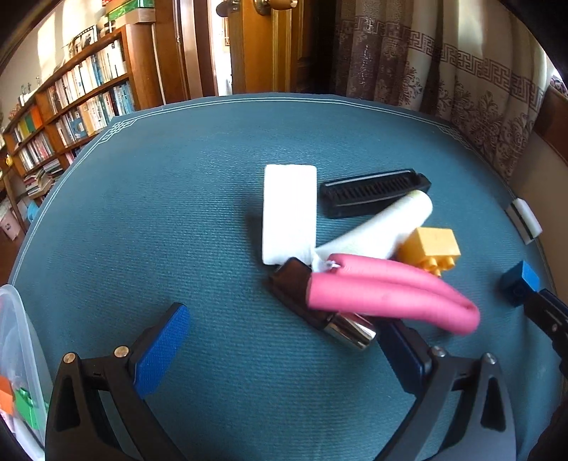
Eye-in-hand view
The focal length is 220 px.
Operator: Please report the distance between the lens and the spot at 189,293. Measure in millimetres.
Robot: 118
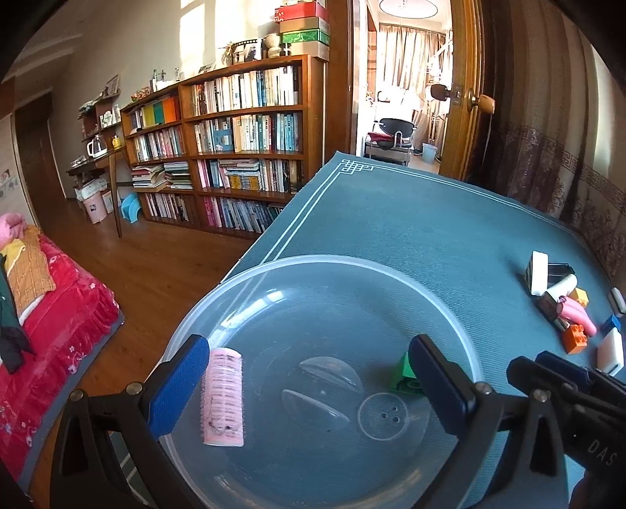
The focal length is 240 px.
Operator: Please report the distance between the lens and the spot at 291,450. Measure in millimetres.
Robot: 123
